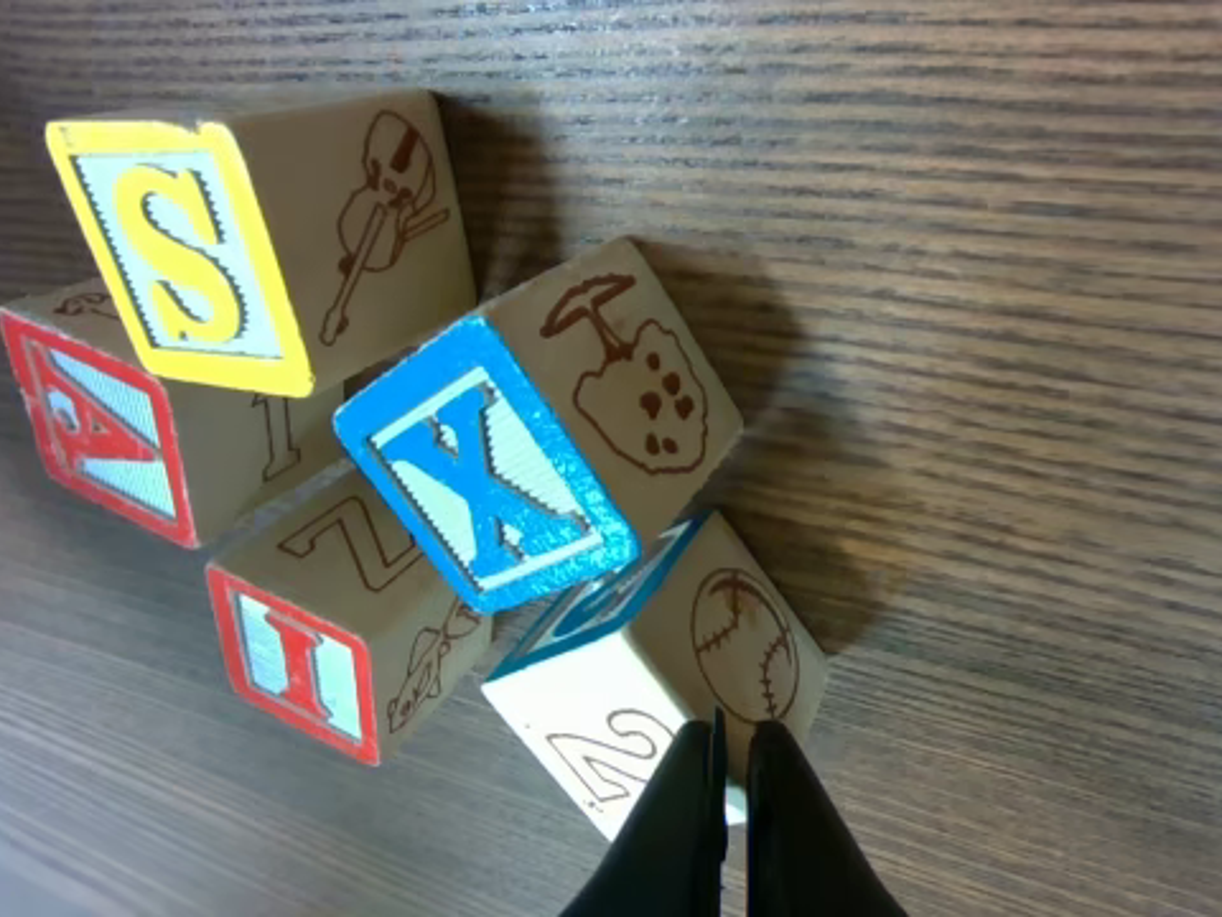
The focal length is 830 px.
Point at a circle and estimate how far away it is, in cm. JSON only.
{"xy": [747, 650], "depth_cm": 10.8}
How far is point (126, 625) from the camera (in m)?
0.20
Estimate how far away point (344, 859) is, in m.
0.22
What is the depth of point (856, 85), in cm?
8.5
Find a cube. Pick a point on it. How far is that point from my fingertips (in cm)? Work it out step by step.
Where the fingertips would meet: at (733, 760), depth ≈ 9.5 cm
Cube: at (271, 212), depth ≈ 8.4 cm
Forward = object depth - fingertip depth = 8.4 - 9.5 = -1.1 cm
Right of the fingertips ≈ -4.7 cm
Down from the fingertips ≈ -6.0 cm
Distance = √(forward² + right² + down²) = √((-1.1)² + (-4.7)² + (-6.0)²) = 7.7 cm
